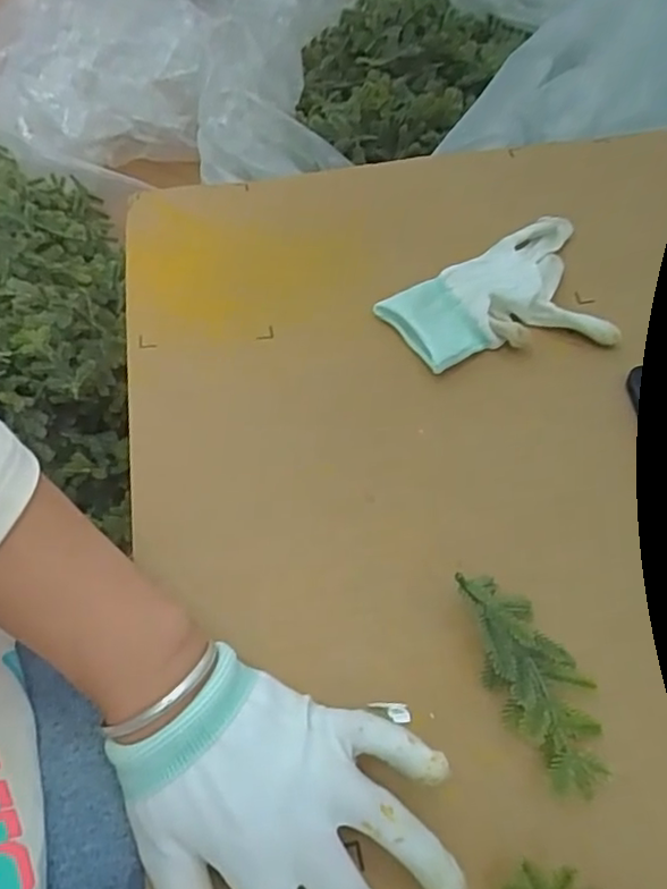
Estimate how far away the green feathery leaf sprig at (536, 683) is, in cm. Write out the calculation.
Edge pixels: (459, 573), (604, 778)
Actual size: about 12.8 cm
Size in pixels = sqrt((604 - 459)^2 + (778 - 573)^2) = 251 px
Focal length: about 700 px
Distance = focal length * actual size / size in pixels = 700 * 12.8 / 251 = 35.7 cm
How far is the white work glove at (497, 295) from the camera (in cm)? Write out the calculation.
Edge pixels: (373, 312), (573, 225)
Actual size: about 16.0 cm
Size in pixels = sqrt((573 - 373)^2 + (312 - 225)^2) = 218 px
Distance = focal length * actual size / size in pixels = 700 * 16.0 / 218 = 51.4 cm
